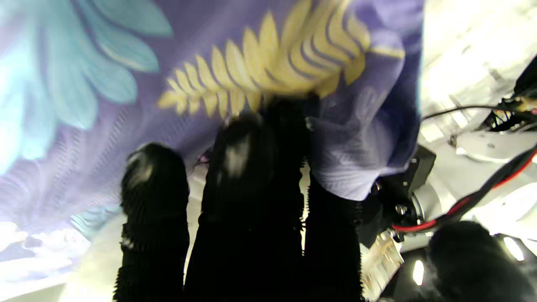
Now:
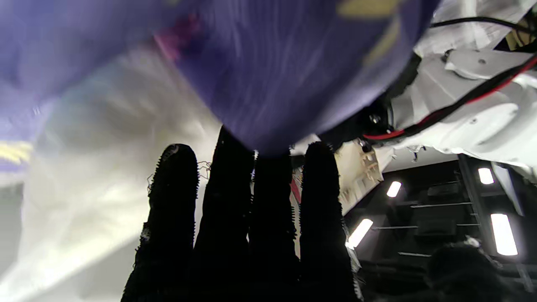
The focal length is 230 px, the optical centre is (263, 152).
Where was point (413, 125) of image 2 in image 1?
[443, 215]
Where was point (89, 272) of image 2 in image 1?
out of view
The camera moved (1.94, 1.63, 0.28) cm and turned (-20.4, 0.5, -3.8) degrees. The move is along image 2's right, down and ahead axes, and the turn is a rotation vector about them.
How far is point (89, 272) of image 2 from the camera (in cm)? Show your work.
Same point in image 1: out of view, so can't triangulate
Depth by eye ~ 53.2 cm
